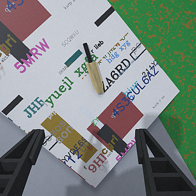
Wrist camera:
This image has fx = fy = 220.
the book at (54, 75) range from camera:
8.1 inches
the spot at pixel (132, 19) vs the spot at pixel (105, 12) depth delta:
1.4 inches
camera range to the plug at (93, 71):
8.0 inches
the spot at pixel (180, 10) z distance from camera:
10.3 inches
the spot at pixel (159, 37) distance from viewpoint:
10.2 inches
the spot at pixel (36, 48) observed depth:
7.8 inches
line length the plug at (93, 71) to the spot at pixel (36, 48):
2.1 inches
